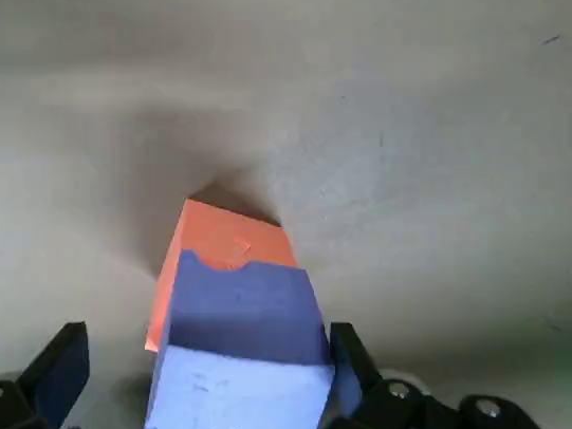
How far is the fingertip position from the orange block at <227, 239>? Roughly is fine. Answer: Approximately 5 cm.
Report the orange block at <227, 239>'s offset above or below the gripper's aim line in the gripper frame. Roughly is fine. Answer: Up 2 cm.
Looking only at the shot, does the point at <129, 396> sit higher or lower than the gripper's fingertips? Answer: Lower.
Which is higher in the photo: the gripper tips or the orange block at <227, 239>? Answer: The orange block at <227, 239>.
